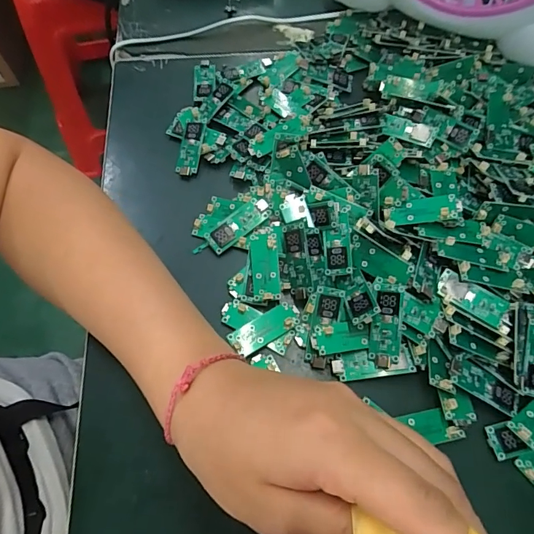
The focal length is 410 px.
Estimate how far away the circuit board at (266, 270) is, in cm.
28.7
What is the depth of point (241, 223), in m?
0.302
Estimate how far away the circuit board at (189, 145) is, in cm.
33.8
